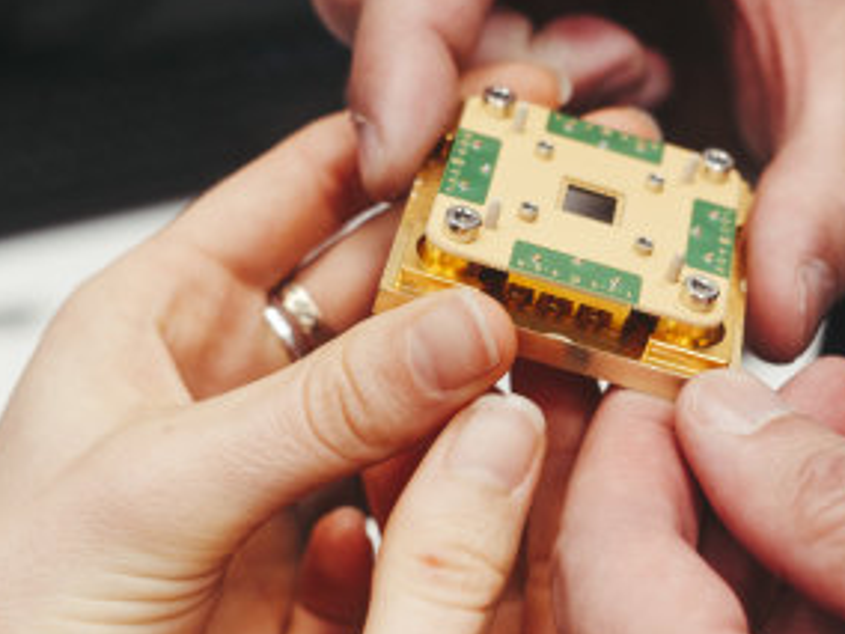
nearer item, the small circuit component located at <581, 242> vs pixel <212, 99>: The small circuit component located at <581, 242>
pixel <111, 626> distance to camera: 0.21 m
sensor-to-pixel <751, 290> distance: 0.24 m
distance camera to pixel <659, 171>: 0.24 m
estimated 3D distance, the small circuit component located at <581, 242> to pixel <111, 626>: 0.08 m
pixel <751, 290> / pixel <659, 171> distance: 0.02 m
